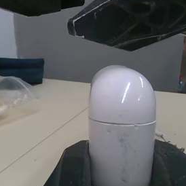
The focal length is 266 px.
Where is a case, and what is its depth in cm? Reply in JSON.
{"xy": [122, 132], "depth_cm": 7.7}
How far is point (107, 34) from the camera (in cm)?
10.3
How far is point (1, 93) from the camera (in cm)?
54.3
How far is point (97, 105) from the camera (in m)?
0.081
